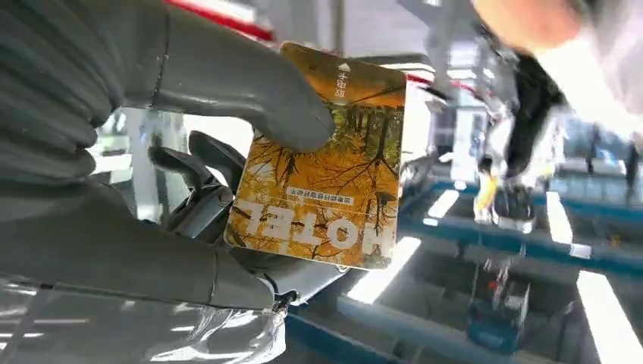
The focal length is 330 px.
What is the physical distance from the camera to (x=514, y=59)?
1486mm

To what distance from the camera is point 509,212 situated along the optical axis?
6.084 ft

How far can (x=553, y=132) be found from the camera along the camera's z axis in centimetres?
160.9

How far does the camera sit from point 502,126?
1.567 meters

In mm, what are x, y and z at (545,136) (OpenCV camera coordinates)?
(1101, -237, 1599)

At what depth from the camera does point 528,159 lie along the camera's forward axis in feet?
5.370

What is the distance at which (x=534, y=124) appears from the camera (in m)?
1.581

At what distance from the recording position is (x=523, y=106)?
5.062ft

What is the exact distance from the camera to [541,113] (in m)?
1.566

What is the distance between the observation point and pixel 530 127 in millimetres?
1587
